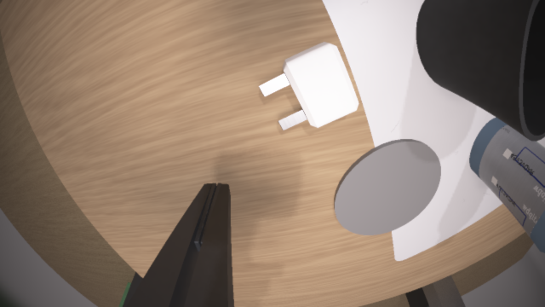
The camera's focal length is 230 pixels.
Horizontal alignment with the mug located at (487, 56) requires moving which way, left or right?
right
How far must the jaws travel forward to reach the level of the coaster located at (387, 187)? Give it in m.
0.018m
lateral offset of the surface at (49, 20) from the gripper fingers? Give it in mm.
129mm to the left
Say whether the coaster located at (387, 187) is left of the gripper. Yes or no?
no
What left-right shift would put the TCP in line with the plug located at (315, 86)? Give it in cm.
5.4cm to the right
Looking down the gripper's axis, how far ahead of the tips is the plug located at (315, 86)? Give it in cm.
0.6cm
